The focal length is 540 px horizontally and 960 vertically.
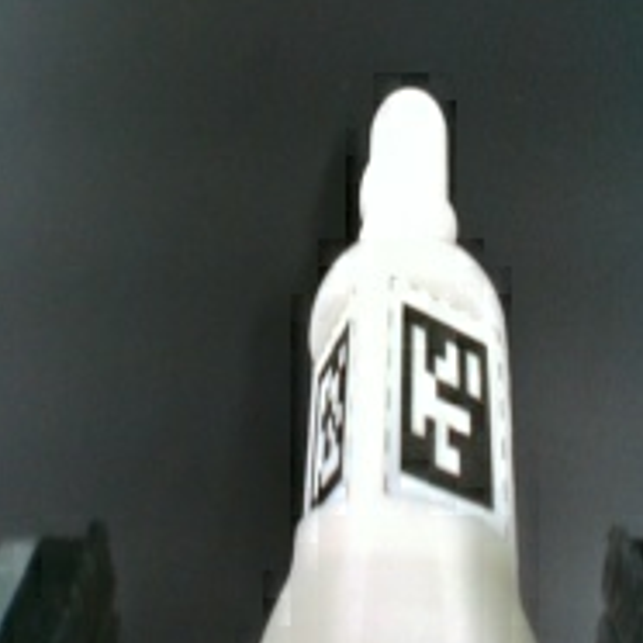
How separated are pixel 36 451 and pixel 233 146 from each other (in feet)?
0.234

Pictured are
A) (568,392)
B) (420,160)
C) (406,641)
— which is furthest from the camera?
(568,392)

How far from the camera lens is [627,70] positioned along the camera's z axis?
17.7 cm

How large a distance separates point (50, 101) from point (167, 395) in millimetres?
65

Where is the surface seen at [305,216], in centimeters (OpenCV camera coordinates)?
(-0.5, -1.8, 16.1)

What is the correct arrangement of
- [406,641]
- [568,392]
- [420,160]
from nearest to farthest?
[406,641], [420,160], [568,392]

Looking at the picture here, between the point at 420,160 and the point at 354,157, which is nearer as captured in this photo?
the point at 420,160

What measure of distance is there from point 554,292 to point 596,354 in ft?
0.049

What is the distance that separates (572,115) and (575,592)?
0.083m

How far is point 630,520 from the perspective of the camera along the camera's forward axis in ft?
0.488

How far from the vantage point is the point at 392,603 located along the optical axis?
9.2 centimetres

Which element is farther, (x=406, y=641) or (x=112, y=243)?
(x=112, y=243)

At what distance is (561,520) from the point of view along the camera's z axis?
148 mm

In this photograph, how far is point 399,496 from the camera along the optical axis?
101 millimetres

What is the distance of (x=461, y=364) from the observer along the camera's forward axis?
4.47 inches

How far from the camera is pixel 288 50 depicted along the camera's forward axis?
172 millimetres

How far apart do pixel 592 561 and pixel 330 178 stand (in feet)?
0.306

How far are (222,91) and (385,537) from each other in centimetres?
10.2

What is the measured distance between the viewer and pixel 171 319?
15.3 centimetres

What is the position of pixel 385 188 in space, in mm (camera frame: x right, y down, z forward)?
(16, -18, 132)

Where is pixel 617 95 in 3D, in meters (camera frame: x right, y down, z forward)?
(0.095, -0.041, 0.175)

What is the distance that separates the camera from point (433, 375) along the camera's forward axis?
111 mm
